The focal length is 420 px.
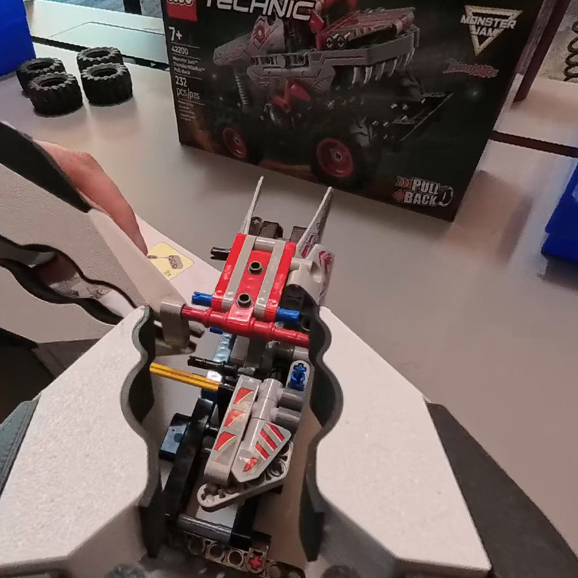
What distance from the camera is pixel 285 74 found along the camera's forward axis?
0.343 meters

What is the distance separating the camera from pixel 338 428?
0.083 metres

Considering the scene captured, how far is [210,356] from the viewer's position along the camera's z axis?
0.776ft

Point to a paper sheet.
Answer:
(170,265)

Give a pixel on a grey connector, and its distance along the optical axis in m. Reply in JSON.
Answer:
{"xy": [173, 325], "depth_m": 0.152}

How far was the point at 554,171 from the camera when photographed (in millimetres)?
414

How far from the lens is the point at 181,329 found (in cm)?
15.4

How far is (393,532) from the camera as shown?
0.209 feet

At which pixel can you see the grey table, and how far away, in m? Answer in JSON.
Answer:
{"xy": [492, 361], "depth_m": 0.255}

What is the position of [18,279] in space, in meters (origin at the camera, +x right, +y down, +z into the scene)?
(-0.112, -0.003, 0.163)

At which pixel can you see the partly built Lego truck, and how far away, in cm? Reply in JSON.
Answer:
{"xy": [246, 420], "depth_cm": 13.7}

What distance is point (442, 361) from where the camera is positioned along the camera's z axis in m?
0.252

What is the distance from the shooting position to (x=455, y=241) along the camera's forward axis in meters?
0.336
